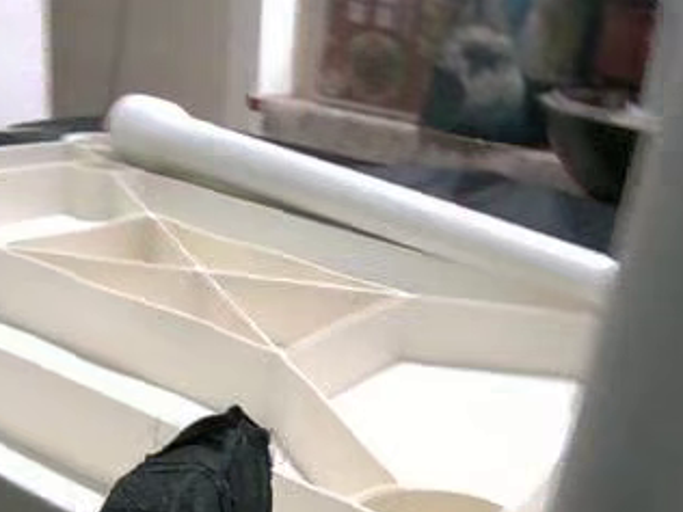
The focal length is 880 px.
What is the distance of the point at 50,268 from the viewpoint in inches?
14.95

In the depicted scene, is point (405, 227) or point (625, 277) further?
point (405, 227)

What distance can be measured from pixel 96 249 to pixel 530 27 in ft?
2.73

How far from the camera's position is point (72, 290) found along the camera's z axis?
1.221 ft

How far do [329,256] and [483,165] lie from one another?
0.72 m

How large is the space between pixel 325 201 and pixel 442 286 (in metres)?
0.09

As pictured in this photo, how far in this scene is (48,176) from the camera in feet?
1.95

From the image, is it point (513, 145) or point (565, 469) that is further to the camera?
point (513, 145)

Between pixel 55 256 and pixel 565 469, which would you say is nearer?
pixel 565 469

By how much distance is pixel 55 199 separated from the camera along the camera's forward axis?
1.912 ft

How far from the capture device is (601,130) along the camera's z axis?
828mm

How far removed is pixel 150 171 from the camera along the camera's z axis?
0.60m

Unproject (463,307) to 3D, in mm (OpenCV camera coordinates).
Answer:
(60, 26, 421)

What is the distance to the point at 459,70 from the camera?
116.1cm

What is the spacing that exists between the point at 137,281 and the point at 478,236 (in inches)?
6.99

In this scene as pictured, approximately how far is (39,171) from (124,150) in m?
0.05

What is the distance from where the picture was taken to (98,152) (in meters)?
0.61

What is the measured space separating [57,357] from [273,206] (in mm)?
201

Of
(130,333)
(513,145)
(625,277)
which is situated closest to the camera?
(625,277)

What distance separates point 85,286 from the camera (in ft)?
1.21

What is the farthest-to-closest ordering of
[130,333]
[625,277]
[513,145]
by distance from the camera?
[513,145], [130,333], [625,277]

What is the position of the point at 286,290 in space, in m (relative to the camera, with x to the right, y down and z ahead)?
(-0.024, 0.017, 0.404)

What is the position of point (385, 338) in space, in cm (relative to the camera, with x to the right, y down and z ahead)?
(2.1, 3.8, 40.2)
